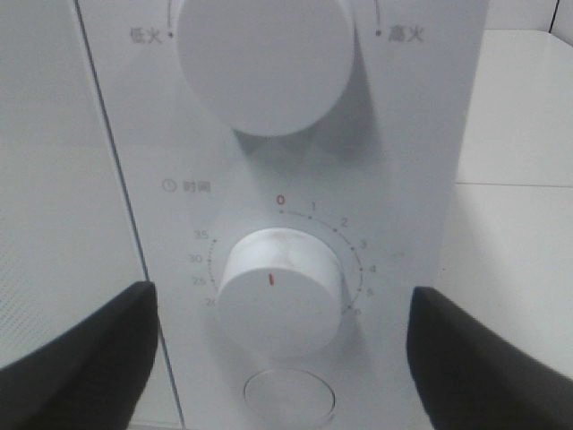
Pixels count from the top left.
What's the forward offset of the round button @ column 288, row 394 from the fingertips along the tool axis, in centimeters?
3.1 centimeters.
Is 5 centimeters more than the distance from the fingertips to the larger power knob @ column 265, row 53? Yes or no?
No.
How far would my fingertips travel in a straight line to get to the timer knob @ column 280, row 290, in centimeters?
0.7 centimeters.
